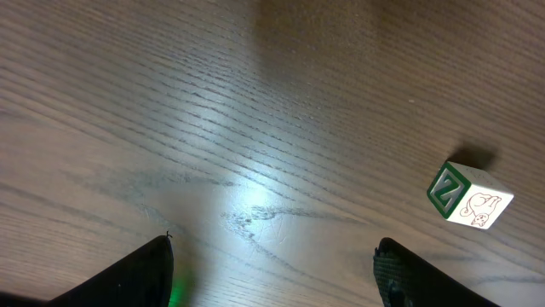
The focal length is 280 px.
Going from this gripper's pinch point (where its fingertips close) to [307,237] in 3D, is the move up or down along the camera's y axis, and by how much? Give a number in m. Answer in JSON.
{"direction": "down", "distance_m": 0.034}

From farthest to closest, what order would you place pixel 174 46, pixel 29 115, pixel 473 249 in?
pixel 473 249
pixel 29 115
pixel 174 46

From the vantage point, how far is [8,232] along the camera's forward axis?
0.227 meters

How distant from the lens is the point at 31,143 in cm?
18.9

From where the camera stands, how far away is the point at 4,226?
0.733 feet

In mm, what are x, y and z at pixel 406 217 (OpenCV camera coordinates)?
(103, 50, 215)

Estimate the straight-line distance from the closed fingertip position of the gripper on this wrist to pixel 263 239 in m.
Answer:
0.137

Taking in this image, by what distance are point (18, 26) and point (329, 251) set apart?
0.258 meters

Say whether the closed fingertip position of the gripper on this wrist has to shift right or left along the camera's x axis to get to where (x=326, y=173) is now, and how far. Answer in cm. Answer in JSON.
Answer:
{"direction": "right", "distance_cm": 3.8}

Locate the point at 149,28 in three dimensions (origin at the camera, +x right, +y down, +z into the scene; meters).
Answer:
(-0.071, -0.071, 0.155)

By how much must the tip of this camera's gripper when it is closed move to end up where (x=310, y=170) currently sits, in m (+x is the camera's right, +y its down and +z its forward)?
(0.026, -0.022, 0.102)

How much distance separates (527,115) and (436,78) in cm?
6.9

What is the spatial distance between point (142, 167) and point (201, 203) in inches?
1.95

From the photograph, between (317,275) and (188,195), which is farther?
(317,275)

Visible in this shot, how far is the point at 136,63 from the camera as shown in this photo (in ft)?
0.538

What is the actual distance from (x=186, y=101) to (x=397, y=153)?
14.5 centimetres

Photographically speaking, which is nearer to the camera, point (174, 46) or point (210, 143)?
point (174, 46)

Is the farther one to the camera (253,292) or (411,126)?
(253,292)

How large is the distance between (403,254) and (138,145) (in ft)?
0.571

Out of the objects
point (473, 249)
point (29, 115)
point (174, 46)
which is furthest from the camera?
point (473, 249)

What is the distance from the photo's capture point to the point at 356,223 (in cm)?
21.8

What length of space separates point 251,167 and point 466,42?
15.1cm

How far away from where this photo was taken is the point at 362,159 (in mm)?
192

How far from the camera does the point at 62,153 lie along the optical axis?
0.192 meters

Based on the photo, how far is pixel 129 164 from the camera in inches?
7.71

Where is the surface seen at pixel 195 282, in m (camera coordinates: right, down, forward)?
(-0.073, 0.118, 0.253)

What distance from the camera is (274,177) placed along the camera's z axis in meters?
0.199
